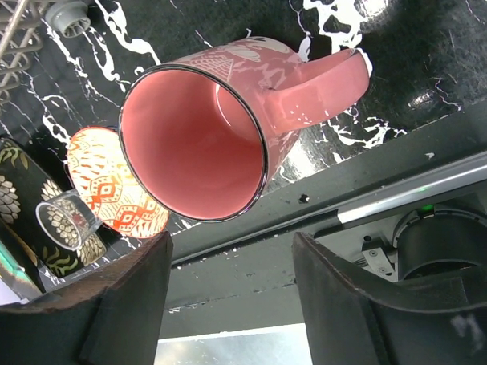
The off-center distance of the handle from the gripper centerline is 39 millimetres to the right.
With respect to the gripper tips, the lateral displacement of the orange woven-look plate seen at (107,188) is 125 millimetres to the left.
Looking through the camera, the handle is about 126 millimetres away.
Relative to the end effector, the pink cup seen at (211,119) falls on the left.
